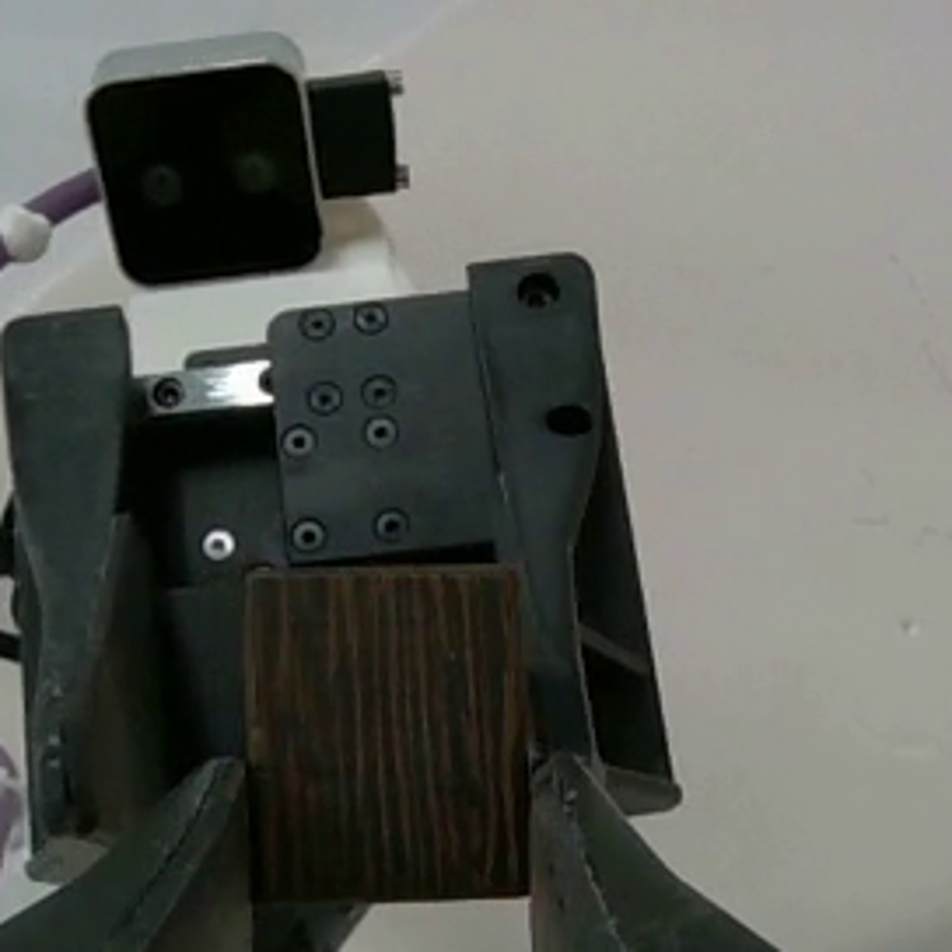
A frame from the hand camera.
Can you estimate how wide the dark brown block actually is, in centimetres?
A gripper closing on the dark brown block needs an opening of about 2.9 cm.
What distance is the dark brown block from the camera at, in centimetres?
The depth at the dark brown block is 14.9 cm.
